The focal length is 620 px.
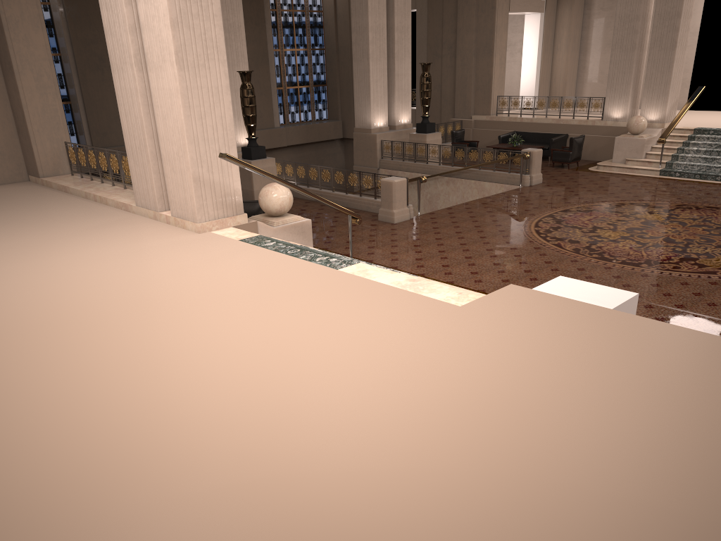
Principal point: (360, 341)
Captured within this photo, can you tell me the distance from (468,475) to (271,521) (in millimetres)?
1011

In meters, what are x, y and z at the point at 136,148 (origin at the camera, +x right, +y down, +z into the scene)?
(-3.04, -2.62, 8.44)

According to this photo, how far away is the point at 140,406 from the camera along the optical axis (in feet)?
12.8

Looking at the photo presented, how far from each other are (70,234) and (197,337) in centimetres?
429

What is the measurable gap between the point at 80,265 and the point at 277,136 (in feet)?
58.9

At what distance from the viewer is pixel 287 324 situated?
5045mm

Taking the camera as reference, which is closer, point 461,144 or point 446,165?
point 446,165

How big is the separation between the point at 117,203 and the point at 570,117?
14.6 m

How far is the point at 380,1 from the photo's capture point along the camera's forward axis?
1699 cm

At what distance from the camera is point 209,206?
7895 millimetres

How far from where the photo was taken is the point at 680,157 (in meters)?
15.7

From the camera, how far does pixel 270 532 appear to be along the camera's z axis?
9.23 feet

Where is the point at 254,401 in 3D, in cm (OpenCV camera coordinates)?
(-67, 38, 390)

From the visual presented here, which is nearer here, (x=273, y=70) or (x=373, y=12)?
(x=373, y=12)

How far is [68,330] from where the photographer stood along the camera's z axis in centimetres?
508

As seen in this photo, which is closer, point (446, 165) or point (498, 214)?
point (498, 214)

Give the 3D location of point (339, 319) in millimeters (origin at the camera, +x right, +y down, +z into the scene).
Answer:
(-177, -183, 5107)

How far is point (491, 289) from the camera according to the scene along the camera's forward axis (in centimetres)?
845

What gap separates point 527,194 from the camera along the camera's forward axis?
14.1 metres

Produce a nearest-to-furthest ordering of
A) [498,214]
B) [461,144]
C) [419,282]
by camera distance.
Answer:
[419,282], [498,214], [461,144]

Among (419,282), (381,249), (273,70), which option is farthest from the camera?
(273,70)

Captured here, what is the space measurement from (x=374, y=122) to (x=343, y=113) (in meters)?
8.06

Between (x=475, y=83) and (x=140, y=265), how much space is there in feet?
56.2
